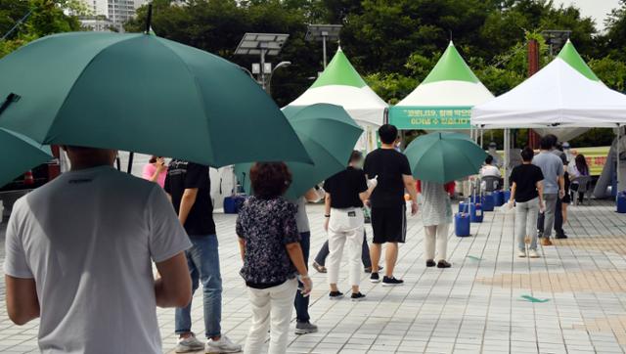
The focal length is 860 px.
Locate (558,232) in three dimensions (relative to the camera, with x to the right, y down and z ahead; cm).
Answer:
(425, 96, 1492)

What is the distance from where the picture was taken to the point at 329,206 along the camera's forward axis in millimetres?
9148

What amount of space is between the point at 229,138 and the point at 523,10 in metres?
56.0

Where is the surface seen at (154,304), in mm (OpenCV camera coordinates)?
(-537, 432, 2906)

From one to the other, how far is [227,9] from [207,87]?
49578 millimetres

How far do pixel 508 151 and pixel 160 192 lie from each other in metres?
20.5

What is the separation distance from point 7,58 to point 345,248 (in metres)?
10.4

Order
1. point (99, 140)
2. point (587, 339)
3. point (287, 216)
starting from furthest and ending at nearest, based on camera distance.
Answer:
point (587, 339) > point (287, 216) > point (99, 140)

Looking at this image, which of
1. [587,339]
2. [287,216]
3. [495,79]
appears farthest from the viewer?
[495,79]

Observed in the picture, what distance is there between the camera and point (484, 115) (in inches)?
618

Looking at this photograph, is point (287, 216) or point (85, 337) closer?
point (85, 337)

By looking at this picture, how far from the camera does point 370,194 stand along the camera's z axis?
30.3ft

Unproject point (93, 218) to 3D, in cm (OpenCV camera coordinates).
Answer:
(-71, 13, 276)

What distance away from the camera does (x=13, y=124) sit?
267cm

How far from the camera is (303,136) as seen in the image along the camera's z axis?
6.93 metres

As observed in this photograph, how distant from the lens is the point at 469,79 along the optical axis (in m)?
22.4

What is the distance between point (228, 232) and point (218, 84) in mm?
13586

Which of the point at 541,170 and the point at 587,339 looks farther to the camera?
the point at 541,170

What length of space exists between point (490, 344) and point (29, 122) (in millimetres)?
5024

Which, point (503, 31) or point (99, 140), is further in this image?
point (503, 31)

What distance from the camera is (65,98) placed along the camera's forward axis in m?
2.60

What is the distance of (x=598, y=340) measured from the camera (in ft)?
22.9

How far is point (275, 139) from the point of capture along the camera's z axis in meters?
3.04
